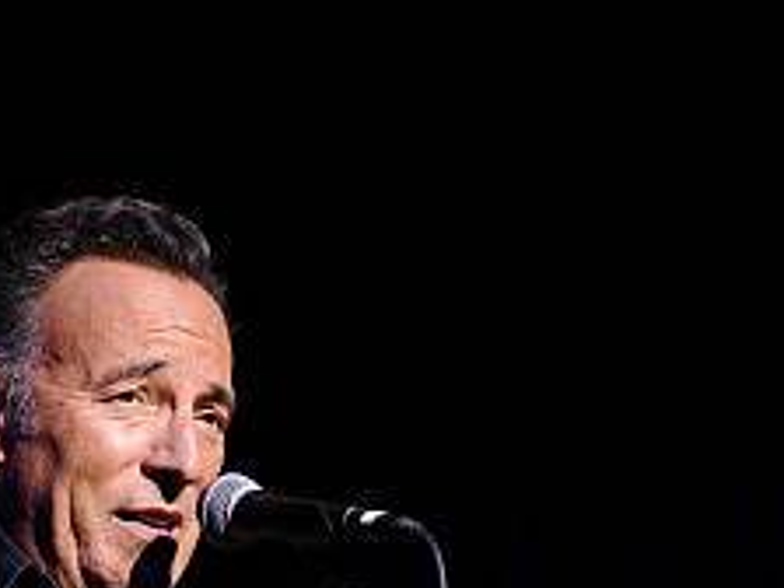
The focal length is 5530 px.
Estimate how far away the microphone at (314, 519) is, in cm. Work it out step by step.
Edge pixels: (201, 509), (421, 524)
Actual size parallel to the image plane ≈ 20.8 cm
Size in the image = √((421 - 201)² + (524 - 509)²) = 221 px
Distance = focal length × actual size / size in the image = 5530 × 20.8 / 221 = 520.5 cm
